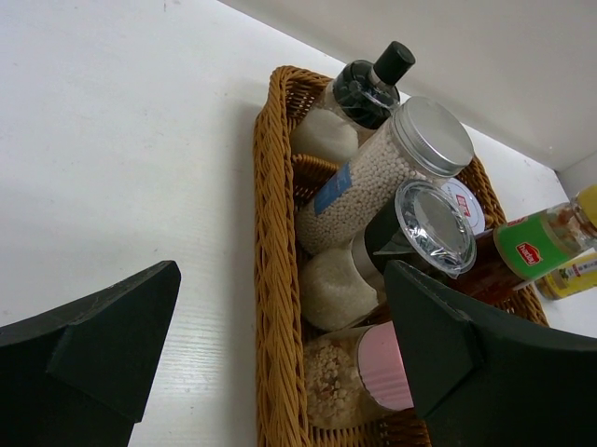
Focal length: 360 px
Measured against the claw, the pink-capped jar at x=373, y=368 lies right.
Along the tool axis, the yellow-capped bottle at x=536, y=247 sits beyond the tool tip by 5.0 centimetres.
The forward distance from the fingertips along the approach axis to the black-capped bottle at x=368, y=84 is 19.4 centimetres.
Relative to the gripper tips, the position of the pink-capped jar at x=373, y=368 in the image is lower.
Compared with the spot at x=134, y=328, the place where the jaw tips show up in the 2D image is higher.
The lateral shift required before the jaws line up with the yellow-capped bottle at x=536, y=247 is 15.6 centimetres to the right.
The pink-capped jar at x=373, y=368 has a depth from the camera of 19.6 centimetres.
